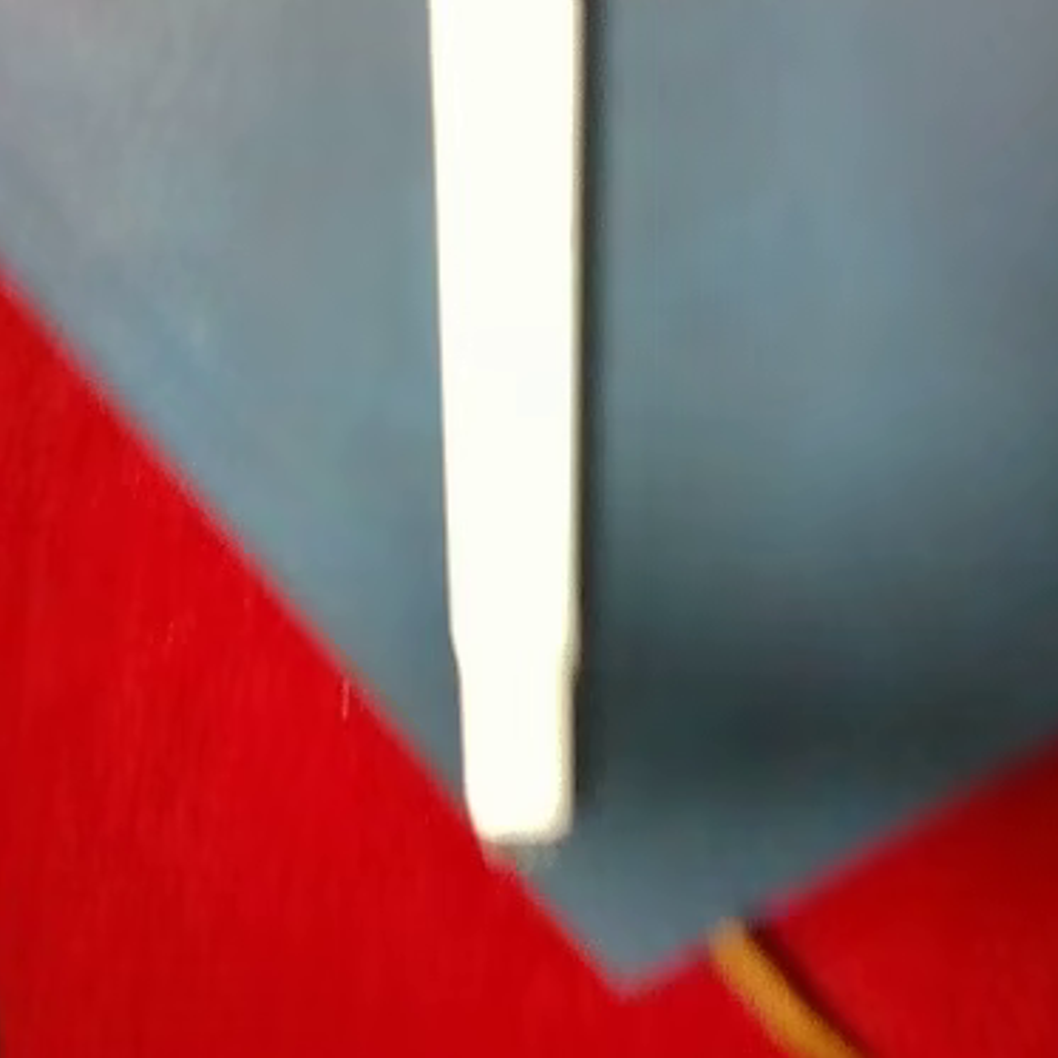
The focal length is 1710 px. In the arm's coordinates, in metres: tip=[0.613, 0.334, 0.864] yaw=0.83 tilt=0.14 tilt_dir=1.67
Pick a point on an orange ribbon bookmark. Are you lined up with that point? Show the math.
Orange ribbon bookmark: pixel (792, 1014)
Where the gripper would land: (571, 512)
Error right in the picture ≈ 0.034 m
Error up in the picture ≈ -0.089 m
Picture right, in the arm's axes = (cos(yaw), sin(yaw)) = (cos(0.83), sin(0.83)) = (0.675, 0.738)
Picture up, in the arm's axes = (-sin(yaw), cos(yaw)) = (-0.738, 0.675)
Move = error right × picture right + error up × picture up = 0.034 × (0.675, 0.738) + (-0.089) × (-0.738, 0.675) = (0.089, -0.035) m
Target = tip + move = (0.613, 0.334) + (0.089, -0.035) = (0.702, 0.299) m
Distance to move = √(0.089² + (-0.035)²) = 0.096 m
Lined up (within 0.02 m)? 0.096 ≥ 0.02, so no
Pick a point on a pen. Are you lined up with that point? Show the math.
Pen: pixel (509, 395)
Where the gripper would land: (571, 512)
Error right in the picture ≈ -0.008 m
Error up in the picture ≈ 0.016 m
Picture right, in the arm's axes = (cos(yaw), sin(yaw)) = (cos(0.83), sin(0.83)) = (0.675, 0.738)
Picture up, in the arm's axes = (-sin(yaw), cos(yaw)) = (-0.738, 0.675)
Move = error right × picture right + error up × picture up = -0.008 × (0.675, 0.738) + 0.016 × (-0.738, 0.675) = (-0.017, 0.005) m
Target = tip + move = (0.613, 0.334) + (-0.017, 0.005) = (0.596, 0.339) m
Distance to move = √((-0.017)² + 0.005²) = 0.018 m
Lined up (within 0.02 m)? 0.018 < 0.02, so yes
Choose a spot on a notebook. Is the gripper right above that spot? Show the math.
Notebook: pixel (948, 253)
Where the gripper would land: (571, 512)
Error right in the picture ≈ 0.049 m
Error up in the picture ≈ 0.031 m
Picture right, in the arm's axes = (cos(yaw), sin(yaw)) = (cos(0.83), sin(0.83)) = (0.675, 0.738)
Picture up, in the arm's axes = (-sin(yaw), cos(yaw)) = (-0.738, 0.675)
Move = error right × picture right + error up × picture up = 0.049 × (0.675, 0.738) + 0.031 × (-0.738, 0.675) = (0.010, 0.057) m
Target = tip + move = (0.613, 0.334) + (0.010, 0.057) = (0.623, 0.391) m
Distance to move = √(0.010² + 0.057²) = 0.058 m
Lined up (within 0.02 m)? 0.058 ≥ 0.02, so no
